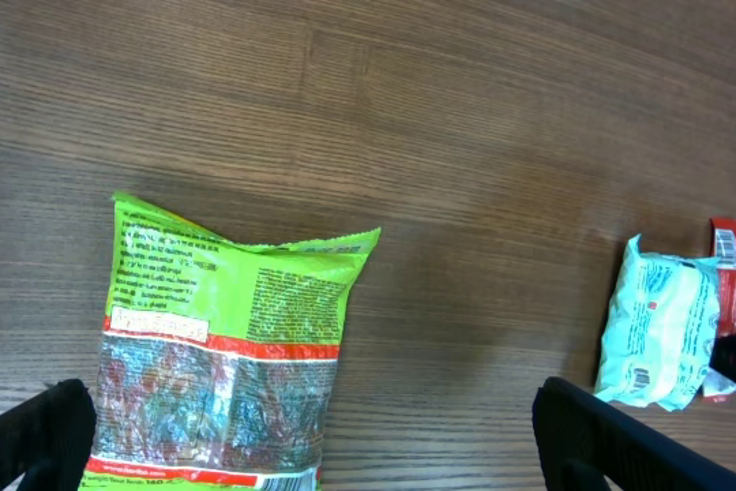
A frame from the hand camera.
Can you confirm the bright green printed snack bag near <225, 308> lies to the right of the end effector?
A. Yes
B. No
B.
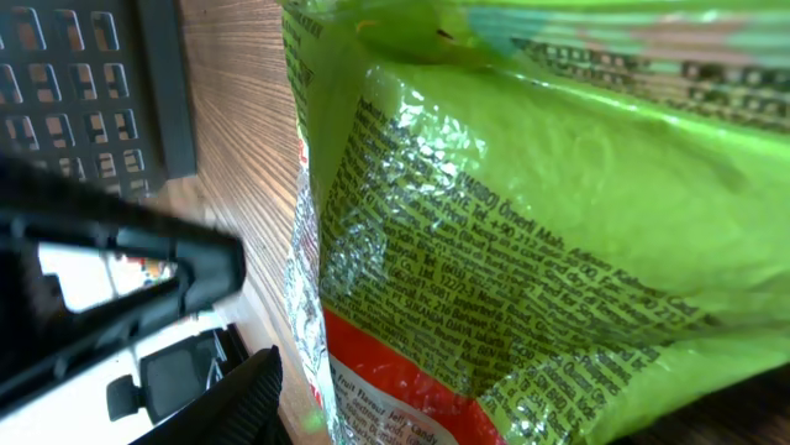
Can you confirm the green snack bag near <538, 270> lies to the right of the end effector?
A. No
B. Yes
B.
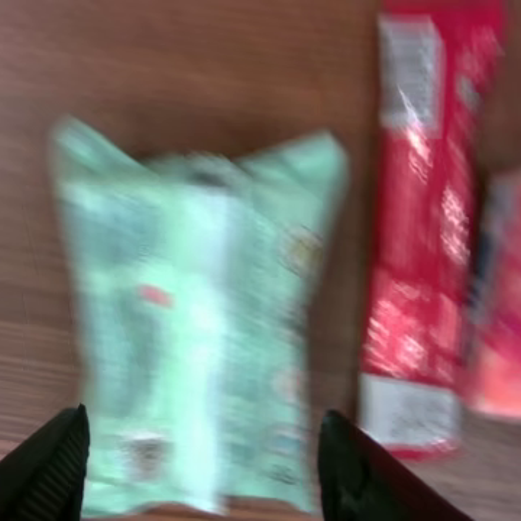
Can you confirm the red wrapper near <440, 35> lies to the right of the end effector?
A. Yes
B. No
A.
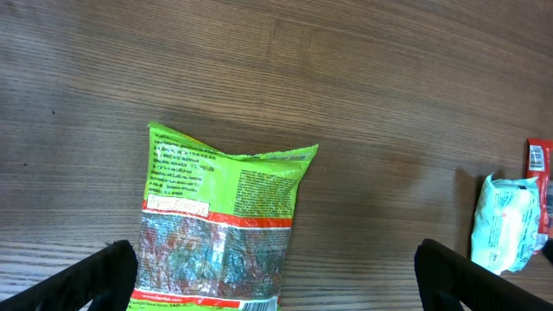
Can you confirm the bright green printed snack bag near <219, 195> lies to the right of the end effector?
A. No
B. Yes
A.
